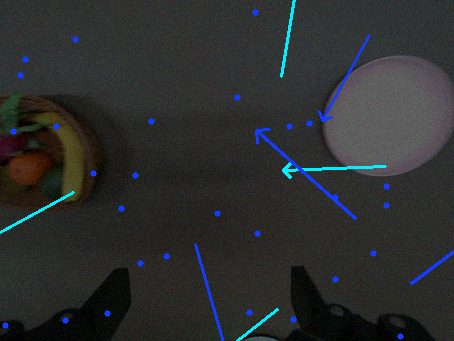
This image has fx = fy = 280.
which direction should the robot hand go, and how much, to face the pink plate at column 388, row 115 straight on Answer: Right 285 mm, then up 120 mm
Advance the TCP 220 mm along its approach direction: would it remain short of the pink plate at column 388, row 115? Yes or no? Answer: Yes
